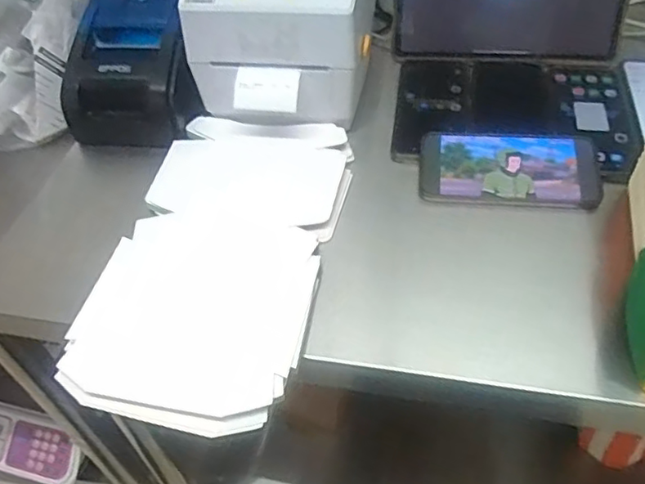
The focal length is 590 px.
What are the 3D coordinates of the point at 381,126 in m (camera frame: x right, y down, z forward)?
(0.068, -0.134, 0.676)

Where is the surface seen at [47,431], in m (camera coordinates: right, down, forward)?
(-0.481, 0.331, 1.027)

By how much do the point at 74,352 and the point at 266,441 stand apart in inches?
25.97

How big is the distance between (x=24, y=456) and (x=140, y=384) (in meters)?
0.758

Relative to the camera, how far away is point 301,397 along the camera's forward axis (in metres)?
1.033

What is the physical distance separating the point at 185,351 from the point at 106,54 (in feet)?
1.148

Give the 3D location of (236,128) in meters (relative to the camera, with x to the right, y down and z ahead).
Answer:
(-0.092, -0.121, 0.624)

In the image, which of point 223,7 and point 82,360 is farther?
point 223,7

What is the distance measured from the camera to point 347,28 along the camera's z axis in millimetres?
526

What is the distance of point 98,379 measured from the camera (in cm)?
43.8

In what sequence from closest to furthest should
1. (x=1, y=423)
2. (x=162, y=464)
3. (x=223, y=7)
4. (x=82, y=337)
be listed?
(x=82, y=337), (x=223, y=7), (x=162, y=464), (x=1, y=423)

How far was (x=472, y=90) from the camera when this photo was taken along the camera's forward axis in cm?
63.7

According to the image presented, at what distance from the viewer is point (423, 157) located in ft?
1.856

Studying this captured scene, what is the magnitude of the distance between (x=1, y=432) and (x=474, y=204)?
37.12 inches

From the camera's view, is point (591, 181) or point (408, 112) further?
point (408, 112)

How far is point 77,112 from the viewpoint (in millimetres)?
615

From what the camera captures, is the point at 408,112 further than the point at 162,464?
No

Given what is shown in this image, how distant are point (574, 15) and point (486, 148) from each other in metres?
0.216

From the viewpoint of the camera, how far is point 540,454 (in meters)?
1.021

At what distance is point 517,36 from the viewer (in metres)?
0.663

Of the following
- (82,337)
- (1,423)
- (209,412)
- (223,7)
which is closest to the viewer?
(209,412)

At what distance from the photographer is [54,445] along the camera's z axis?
1.017m

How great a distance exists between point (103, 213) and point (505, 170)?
1.310ft
